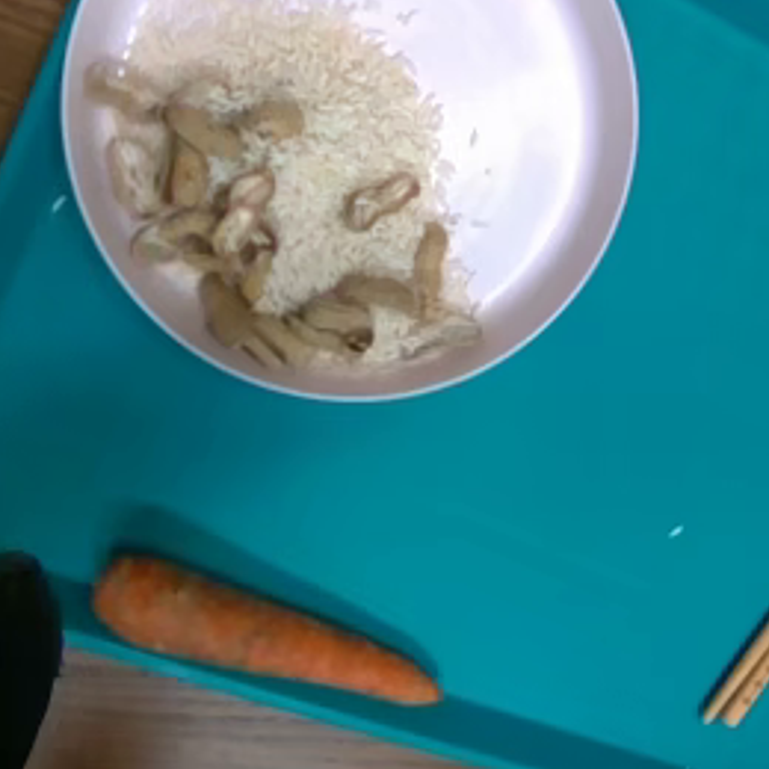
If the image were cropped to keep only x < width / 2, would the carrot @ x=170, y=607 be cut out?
no
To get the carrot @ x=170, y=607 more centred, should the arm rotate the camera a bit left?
yes
